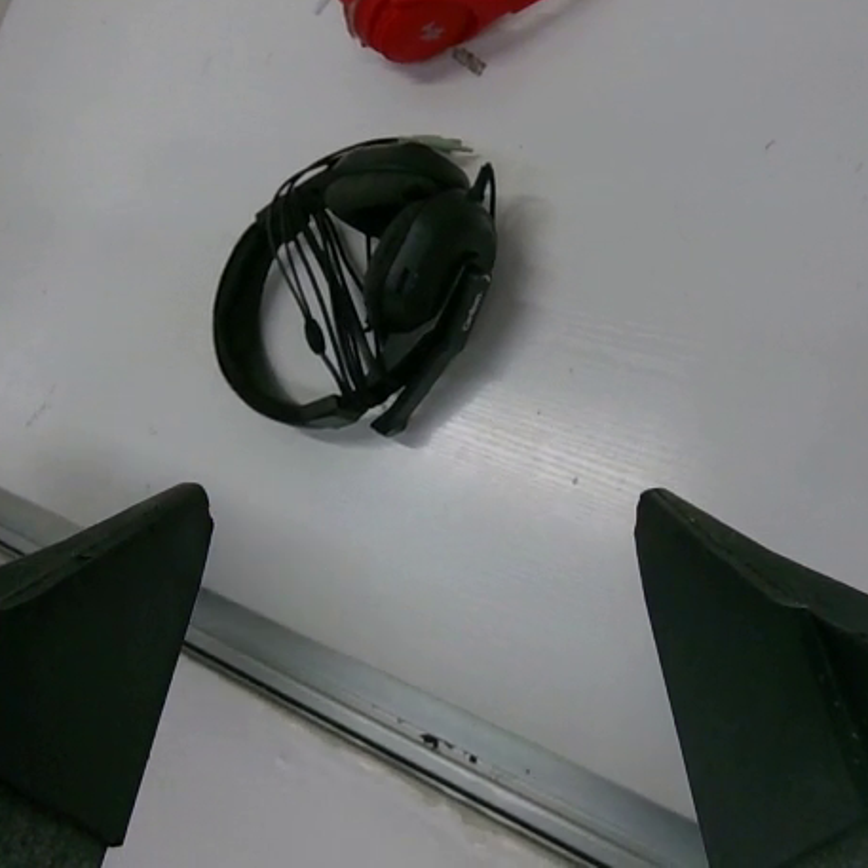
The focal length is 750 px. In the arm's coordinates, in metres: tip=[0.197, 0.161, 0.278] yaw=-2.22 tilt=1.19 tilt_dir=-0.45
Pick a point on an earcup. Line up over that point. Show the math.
Earcup: at (375, 183)
Going straight down, the gripper lands at: (660, 572)
Gap right in the image ≈ -0.128 m
Gap up in the image ≈ 0.209 m
Image right, in the arm's axes = (cos(yaw), sin(yaw)) = (cos(-2.22), sin(-2.22)) = (-0.605, -0.797)
Image up, in the arm's axes = (-sin(yaw), cos(yaw)) = (0.797, -0.605)
Move = gap right * image right + gap up * image up = -0.128 * (-0.605, -0.797) + 0.209 * (0.797, -0.605) = (0.244, -0.024) m
Goal = tip + move = (0.197, 0.161) + (0.244, -0.024) = (0.441, 0.137) m
Length of the move = sqrt(0.244^2 + (-0.024)^2) = 0.245 m
Lined up before moving (within 0.02 m)? 0.245 >= 0.02, so no
